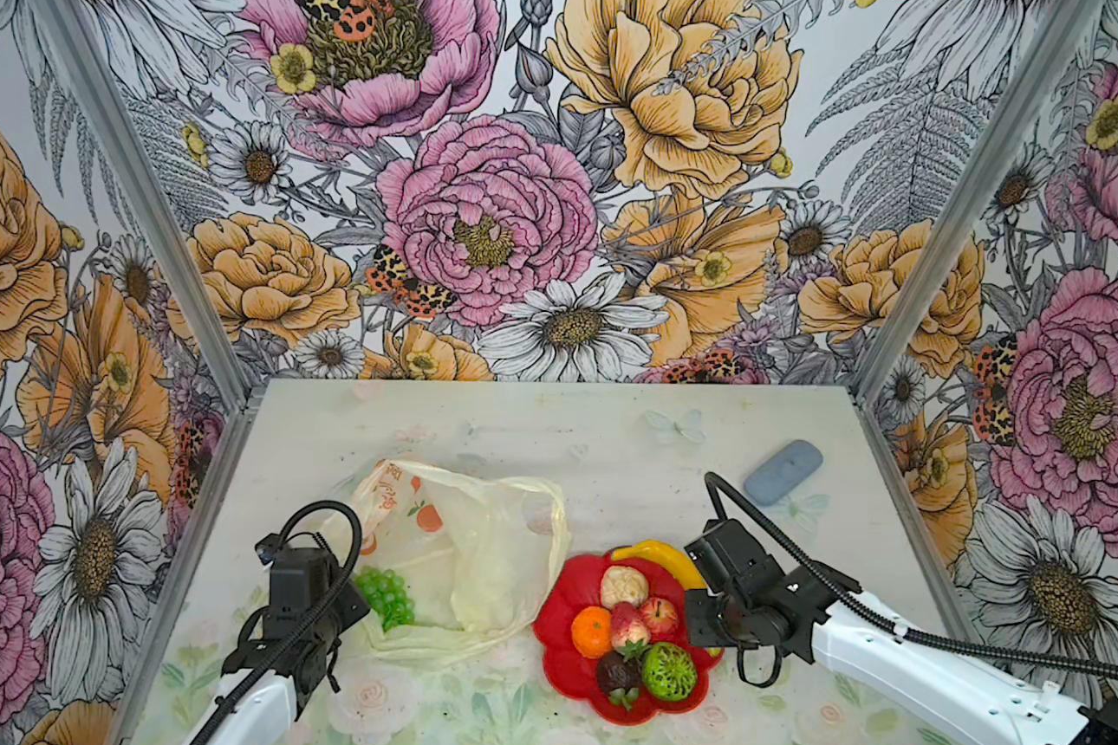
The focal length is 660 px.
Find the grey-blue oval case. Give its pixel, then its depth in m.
(787, 469), 1.088 m
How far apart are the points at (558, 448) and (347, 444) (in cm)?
37.4
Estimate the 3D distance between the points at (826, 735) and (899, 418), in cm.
61.3
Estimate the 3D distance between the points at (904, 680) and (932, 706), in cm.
2.5
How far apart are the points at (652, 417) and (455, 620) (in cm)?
52.5
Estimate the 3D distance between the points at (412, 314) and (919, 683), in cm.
91.6
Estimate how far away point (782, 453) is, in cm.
111.5
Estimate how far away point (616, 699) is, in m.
0.83
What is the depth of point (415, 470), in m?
0.82
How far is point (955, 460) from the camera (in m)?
1.03
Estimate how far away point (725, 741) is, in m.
0.84
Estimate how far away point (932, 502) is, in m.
1.08
